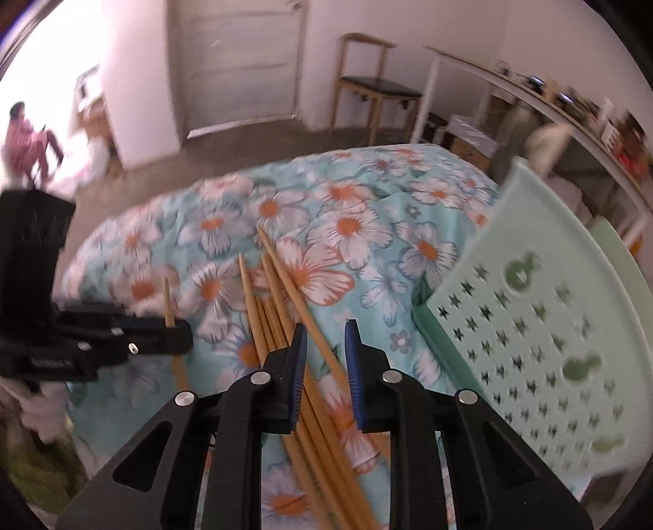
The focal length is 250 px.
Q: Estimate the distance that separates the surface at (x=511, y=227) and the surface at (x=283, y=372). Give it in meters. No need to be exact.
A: Close to 0.11 meters.
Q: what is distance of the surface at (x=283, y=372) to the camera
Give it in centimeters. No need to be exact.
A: It's about 8 centimeters away.
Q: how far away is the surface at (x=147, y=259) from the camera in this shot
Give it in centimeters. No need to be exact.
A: The depth is 18 centimeters.
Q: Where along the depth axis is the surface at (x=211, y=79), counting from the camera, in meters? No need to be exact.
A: I'd say 1.10 meters.
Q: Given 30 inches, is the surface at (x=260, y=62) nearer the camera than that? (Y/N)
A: N
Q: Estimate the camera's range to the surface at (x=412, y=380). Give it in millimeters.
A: 72 millimeters or so.
